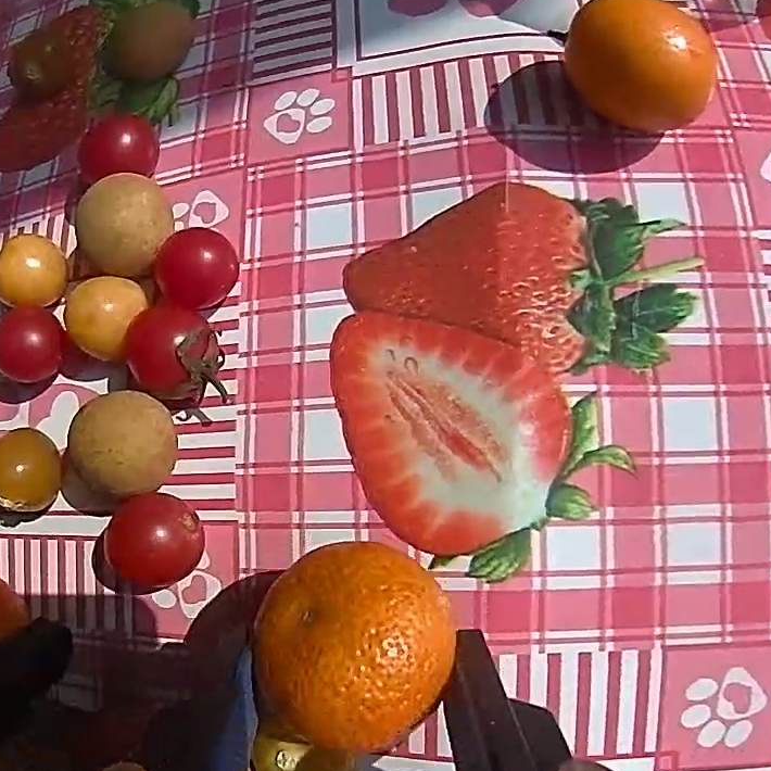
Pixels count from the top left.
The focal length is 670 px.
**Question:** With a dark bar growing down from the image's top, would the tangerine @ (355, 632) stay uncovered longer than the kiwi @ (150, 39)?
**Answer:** Yes.

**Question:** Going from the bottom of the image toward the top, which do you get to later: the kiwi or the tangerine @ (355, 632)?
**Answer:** The kiwi.

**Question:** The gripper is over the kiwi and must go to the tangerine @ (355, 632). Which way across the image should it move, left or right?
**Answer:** Right.

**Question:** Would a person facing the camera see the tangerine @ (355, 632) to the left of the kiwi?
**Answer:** Yes.

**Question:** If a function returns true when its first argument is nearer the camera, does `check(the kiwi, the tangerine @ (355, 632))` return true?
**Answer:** No.

